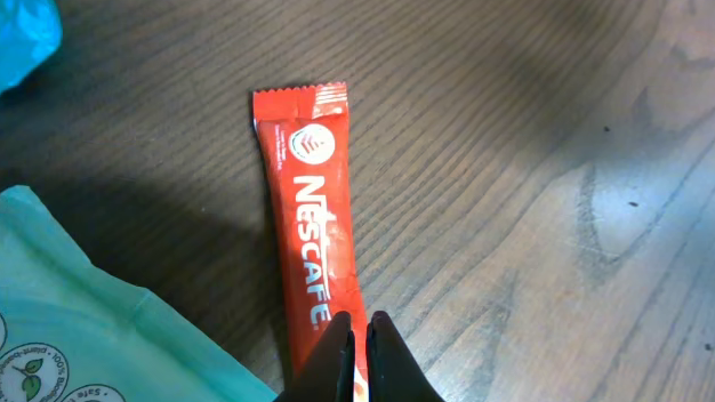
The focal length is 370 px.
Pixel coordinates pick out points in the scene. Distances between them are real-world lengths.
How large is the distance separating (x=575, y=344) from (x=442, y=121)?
0.11m

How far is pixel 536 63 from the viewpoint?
190 mm

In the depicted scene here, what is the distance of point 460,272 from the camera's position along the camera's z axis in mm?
147

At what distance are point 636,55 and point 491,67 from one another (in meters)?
0.12

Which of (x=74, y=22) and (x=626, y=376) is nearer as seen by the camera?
(x=74, y=22)

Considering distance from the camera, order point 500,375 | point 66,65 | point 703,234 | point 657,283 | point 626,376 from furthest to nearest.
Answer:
point 703,234 > point 657,283 > point 626,376 > point 500,375 > point 66,65

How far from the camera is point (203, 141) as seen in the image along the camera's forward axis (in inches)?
4.88

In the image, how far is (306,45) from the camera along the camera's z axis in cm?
14.5

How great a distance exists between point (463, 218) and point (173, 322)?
111mm

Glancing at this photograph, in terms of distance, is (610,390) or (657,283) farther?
(657,283)

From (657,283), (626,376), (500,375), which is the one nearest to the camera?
(500,375)

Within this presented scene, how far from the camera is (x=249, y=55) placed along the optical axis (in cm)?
13.6

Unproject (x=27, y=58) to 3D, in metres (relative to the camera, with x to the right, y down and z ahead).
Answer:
(-0.089, -0.039, 0.099)

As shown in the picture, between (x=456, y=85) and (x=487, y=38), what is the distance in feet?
0.12

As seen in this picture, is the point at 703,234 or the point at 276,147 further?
the point at 703,234

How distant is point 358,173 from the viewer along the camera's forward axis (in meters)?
0.14

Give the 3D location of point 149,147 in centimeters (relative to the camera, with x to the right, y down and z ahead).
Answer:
(-6.7, -1.7, 11.8)

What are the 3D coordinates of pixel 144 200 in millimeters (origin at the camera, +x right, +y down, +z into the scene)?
(-66, 0, 114)

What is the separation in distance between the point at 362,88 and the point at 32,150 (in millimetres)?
110

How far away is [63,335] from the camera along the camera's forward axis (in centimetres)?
8.2

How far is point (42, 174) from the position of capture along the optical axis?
0.11m

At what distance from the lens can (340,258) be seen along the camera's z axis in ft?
0.39

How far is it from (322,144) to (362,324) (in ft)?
0.20
